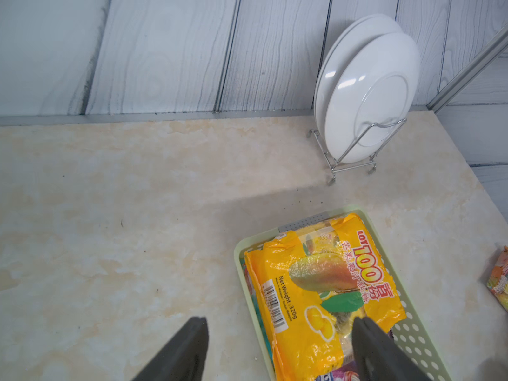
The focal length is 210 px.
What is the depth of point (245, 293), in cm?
24.0
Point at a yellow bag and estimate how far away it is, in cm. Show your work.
Pixel: (320, 275)
Endpoints: (262, 317), (392, 279)
Apparent span = √((392 - 262)² + (317 - 279)²) = 135 px
Actual span ≈ 15.7 cm
Depth = focal length × actual span / apparent span = 210 × 15.7 / 135 = 24.4 cm
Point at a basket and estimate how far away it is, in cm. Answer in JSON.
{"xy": [411, 337], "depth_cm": 28.2}
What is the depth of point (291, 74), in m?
0.434
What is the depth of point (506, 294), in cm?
41.4
